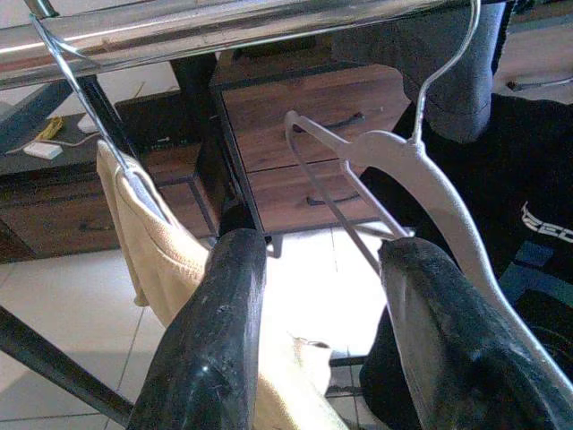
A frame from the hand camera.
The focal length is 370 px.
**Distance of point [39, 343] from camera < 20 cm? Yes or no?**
No

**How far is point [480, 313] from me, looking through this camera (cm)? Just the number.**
6.4

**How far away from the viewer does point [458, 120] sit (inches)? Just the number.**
11.3

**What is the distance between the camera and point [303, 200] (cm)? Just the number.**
96.2

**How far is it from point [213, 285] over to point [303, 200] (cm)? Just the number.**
89.5

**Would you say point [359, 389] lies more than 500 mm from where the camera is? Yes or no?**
Yes

